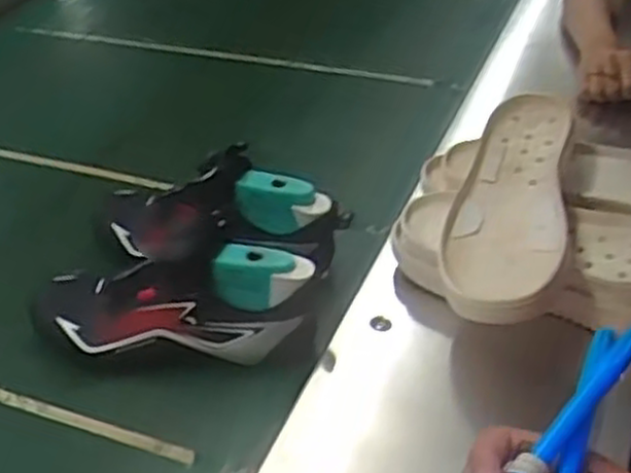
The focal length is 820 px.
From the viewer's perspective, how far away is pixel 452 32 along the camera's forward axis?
1.286 metres

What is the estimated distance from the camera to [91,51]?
1181 mm

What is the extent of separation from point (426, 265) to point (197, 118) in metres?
0.594

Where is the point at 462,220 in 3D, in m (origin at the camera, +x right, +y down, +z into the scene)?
(0.119, -0.013, 0.659)

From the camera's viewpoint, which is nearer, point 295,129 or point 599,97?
point 599,97

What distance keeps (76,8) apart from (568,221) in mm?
1245

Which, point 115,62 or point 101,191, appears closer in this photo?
point 101,191

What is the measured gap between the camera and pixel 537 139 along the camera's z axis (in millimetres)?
712

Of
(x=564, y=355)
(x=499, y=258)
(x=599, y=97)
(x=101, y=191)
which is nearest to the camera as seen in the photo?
(x=499, y=258)

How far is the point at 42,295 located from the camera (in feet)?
2.311

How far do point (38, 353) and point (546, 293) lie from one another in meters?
0.413

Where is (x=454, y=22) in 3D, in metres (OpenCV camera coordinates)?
(0.216, -0.334, 1.269)

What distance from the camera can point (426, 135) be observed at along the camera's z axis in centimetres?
111.2

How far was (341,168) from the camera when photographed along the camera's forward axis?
1163 millimetres

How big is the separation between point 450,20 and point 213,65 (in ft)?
1.303

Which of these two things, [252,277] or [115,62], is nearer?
[252,277]

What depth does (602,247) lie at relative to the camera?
0.642m

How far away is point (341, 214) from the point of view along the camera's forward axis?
28.28 inches

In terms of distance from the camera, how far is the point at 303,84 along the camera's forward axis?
1.055 metres

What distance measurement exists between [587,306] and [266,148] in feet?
1.978

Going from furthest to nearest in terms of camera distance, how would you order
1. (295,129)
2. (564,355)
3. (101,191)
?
(295,129)
(101,191)
(564,355)

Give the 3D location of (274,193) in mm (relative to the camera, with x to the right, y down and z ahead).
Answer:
(-36, -38, 724)

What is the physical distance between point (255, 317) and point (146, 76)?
62.7cm
